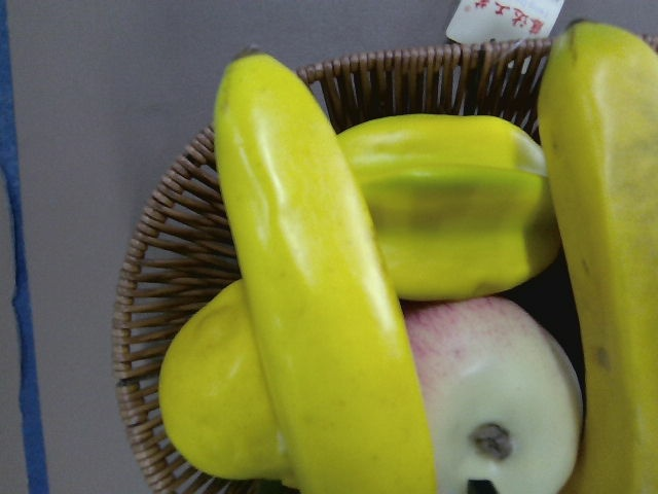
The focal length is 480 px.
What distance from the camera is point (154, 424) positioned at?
18.8 centimetres

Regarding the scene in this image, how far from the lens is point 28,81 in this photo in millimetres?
220

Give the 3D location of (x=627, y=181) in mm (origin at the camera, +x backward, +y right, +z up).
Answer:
(-127, 80, 17)

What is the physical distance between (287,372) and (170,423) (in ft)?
0.221

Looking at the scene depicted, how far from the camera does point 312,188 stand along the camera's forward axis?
12.5cm

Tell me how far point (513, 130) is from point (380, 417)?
4.68 inches

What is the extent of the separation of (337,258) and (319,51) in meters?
0.138

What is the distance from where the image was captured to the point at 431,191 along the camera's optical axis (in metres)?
0.154

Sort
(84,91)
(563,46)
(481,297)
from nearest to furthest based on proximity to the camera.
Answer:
(563,46)
(481,297)
(84,91)

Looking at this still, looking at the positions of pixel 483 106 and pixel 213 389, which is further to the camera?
pixel 483 106

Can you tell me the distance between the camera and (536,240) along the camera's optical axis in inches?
6.54

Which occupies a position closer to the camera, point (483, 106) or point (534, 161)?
point (534, 161)

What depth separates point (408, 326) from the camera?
0.167 meters

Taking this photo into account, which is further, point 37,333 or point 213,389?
point 37,333

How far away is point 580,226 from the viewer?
0.454 feet

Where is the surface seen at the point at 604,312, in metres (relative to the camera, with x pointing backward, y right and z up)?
(-0.133, 0.077, -0.019)

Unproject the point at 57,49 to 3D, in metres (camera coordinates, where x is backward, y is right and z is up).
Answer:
(-0.220, -0.127, 0.091)

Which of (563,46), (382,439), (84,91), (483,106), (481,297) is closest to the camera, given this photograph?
(382,439)

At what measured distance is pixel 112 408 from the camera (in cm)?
22.9

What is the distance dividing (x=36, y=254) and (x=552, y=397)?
22.6cm

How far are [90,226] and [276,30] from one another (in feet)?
0.416

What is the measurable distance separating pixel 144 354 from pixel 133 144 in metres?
0.098

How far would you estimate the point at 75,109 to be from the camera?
0.221 m
